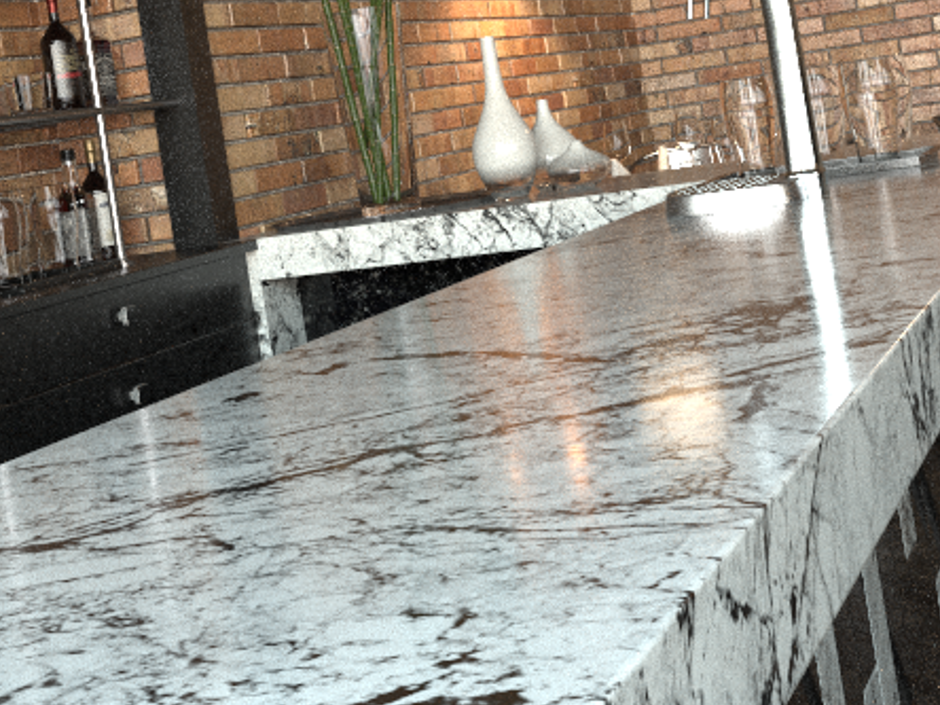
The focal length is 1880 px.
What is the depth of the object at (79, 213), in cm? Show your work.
Edge pixels: (68, 147), (93, 262)
Physical span ~ 27.7 cm
Span in pixels = sqrt((93 - 68)**2 + (262 - 147)**2) = 118 px
Distance = focal length * physical span / span in pixels = 1880 * 27.7 / 118 = 441.3 cm
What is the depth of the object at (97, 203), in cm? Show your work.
Edge pixels: (86, 144), (109, 261)
Physical span ~ 28.7 cm
Span in pixels = sqrt((109 - 86)**2 + (261 - 144)**2) = 119 px
Distance = focal length * physical span / span in pixels = 1880 * 28.7 / 119 = 453.4 cm
